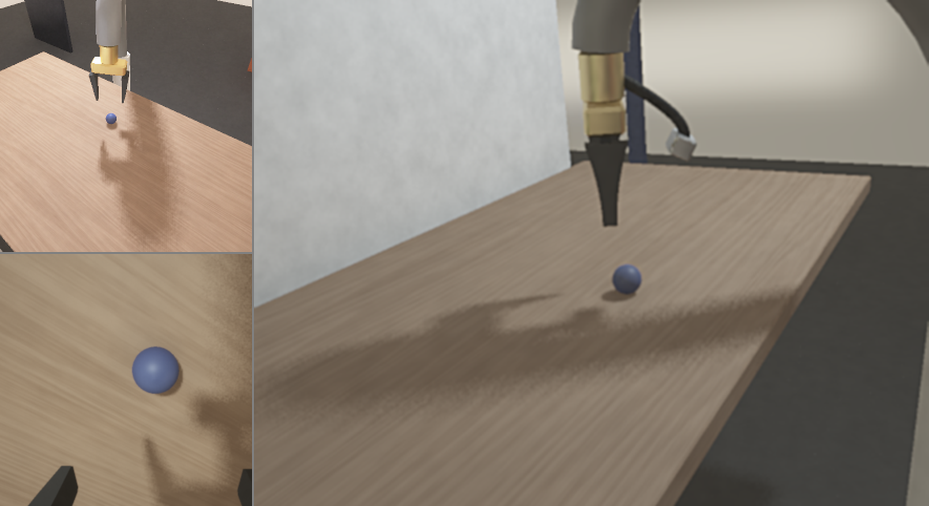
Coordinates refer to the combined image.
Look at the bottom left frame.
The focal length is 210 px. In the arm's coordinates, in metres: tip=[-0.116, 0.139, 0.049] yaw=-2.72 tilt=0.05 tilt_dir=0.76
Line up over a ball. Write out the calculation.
Ball: at (155, 370)
Going straight down, the gripper lands at: (162, 392)
Gap right in the image ≈ -0.006 m
Gap up in the image ≈ 0.024 m
Image right, in the arm's axes = (cos(yaw), sin(yaw)) = (cos(-2.72), sin(-2.72)) = (-0.912, -0.409)
Image up, in the arm's axes = (-sin(yaw), cos(yaw)) = (0.409, -0.912)
Move = gap right · image right + gap up · image up = -0.006 · (-0.912, -0.409) + 0.024 · (0.409, -0.912) = (0.015, -0.019) m
Goal = tip + move = (-0.116, 0.139) + (0.015, -0.019) = (-0.101, 0.120) m
Distance to move = √(0.015² + (-0.019)²) = 0.024 m
Lined up before the move (within 0.02 m)? 0.024 ≥ 0.02, so no
